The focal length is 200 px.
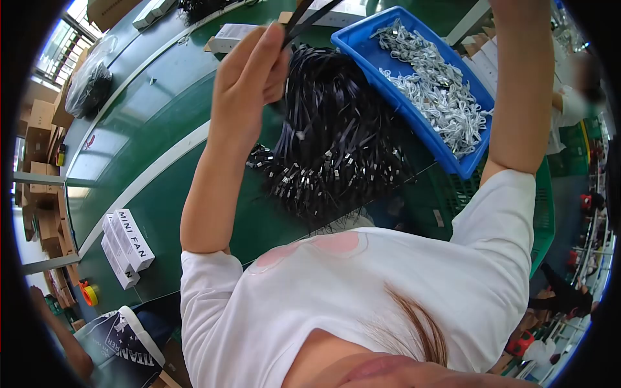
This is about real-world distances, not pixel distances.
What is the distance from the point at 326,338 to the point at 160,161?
0.544 metres

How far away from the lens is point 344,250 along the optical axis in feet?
0.730

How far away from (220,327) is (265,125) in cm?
37.9

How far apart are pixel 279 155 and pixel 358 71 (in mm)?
255

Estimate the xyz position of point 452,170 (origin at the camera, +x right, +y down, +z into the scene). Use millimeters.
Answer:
(292, -34, 364)

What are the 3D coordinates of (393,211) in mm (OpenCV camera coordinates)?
(443, 155, 1114)

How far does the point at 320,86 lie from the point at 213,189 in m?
0.314

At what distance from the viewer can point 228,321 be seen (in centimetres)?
17.6

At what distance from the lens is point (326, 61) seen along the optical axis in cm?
33.6

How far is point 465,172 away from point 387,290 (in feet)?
1.077

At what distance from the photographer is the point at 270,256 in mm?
250

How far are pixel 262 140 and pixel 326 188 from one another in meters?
0.173

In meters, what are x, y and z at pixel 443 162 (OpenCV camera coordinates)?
(0.282, -0.051, 0.381)

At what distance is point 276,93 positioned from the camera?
0.181 m

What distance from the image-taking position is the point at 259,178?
402mm

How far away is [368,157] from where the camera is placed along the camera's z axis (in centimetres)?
37.9

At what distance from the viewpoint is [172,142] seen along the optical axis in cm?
41.1

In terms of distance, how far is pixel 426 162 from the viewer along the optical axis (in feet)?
1.350
